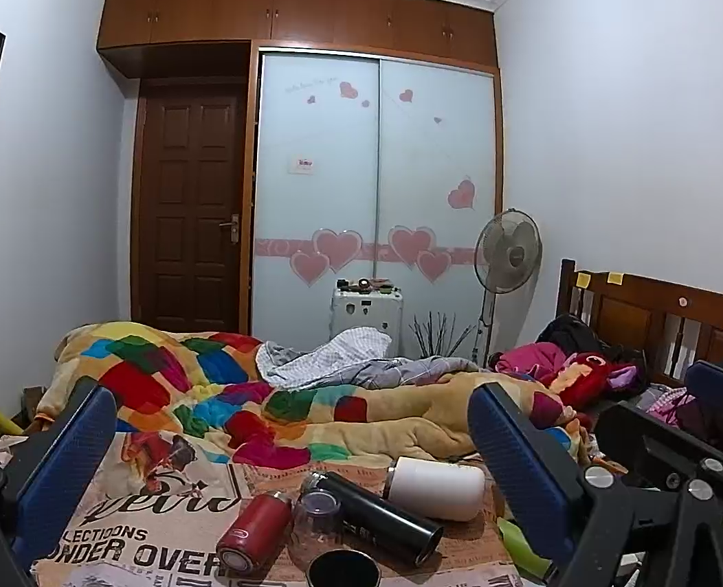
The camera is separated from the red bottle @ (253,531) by 43.3 centimeters.
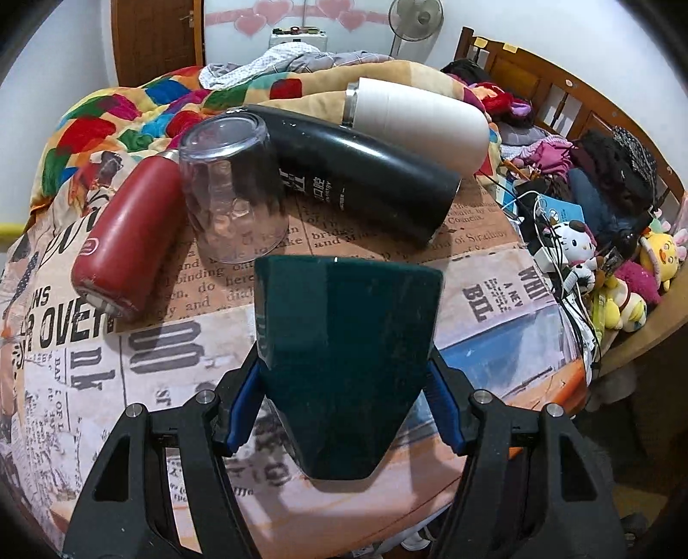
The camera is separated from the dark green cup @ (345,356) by 7.7 centimeters.
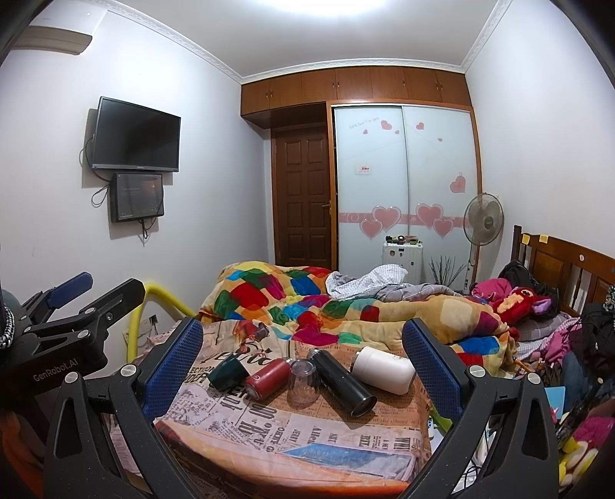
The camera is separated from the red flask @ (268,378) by 45.5 centimeters.
